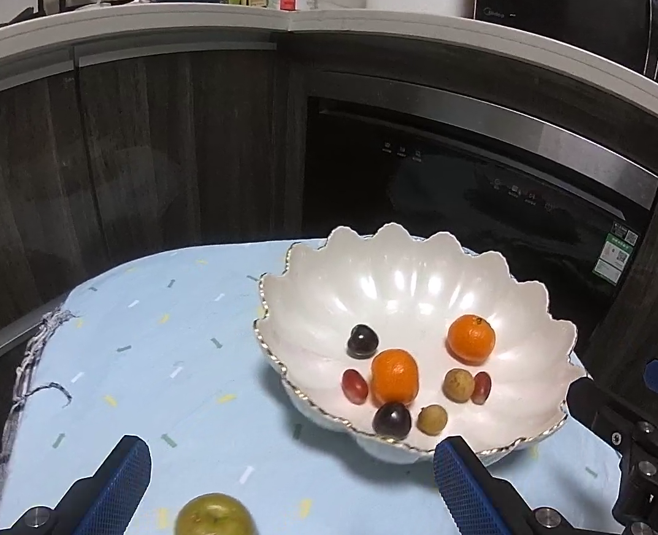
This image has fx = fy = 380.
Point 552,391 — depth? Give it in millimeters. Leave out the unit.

257

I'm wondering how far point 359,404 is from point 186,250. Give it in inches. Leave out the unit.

12.4

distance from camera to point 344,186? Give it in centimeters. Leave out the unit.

68.7

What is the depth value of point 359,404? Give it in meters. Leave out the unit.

0.279

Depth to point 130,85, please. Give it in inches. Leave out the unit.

16.5

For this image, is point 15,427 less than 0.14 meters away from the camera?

nope

